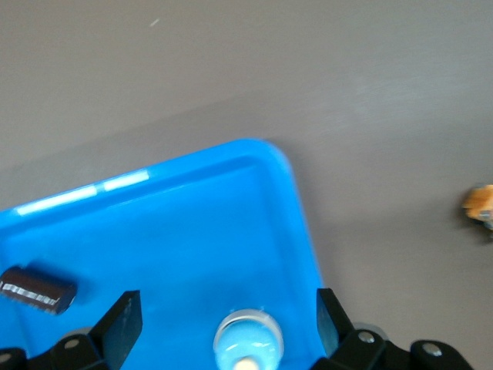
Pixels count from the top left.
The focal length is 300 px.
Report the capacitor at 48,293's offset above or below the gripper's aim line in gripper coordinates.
5.4cm down.
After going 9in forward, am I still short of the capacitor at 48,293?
No.
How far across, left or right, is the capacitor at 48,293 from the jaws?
17.6cm to the left.
